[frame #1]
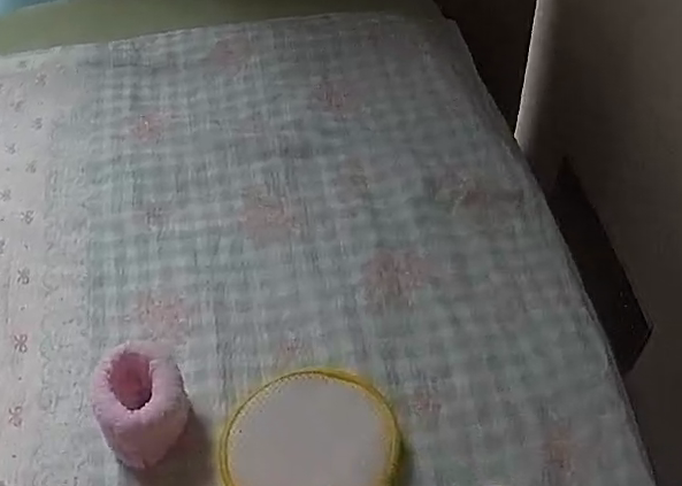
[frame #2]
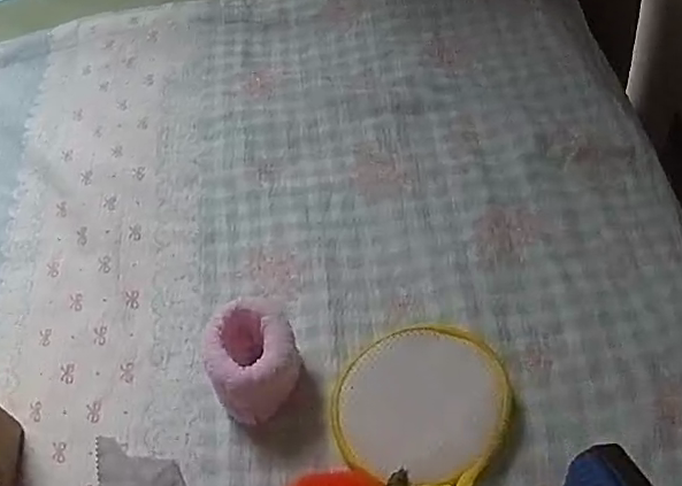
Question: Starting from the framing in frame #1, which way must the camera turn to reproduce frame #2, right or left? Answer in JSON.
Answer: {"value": "left"}

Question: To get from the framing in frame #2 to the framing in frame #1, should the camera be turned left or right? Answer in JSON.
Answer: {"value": "right"}

